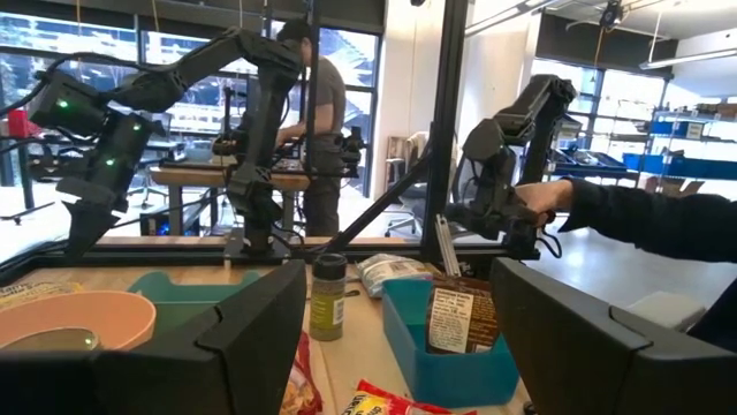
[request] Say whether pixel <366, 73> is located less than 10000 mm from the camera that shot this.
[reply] Yes
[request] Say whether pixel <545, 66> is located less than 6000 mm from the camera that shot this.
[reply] Yes
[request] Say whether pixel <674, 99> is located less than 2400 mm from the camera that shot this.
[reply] No
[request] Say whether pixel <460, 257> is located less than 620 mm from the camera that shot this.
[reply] No
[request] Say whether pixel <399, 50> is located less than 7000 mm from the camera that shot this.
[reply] Yes
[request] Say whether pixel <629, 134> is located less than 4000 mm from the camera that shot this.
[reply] No
